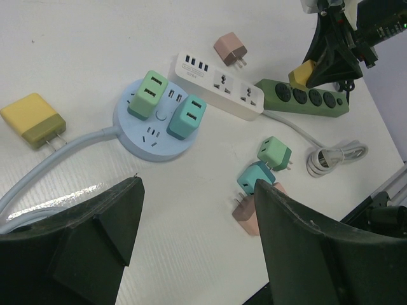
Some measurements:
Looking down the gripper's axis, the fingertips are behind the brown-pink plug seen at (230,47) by 0.318 meters.
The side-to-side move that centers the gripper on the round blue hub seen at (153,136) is 0.061 meters left.
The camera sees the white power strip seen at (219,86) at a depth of 0.374 meters.
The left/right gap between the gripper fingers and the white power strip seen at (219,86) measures 0.022 meters right.
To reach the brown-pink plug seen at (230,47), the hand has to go right.
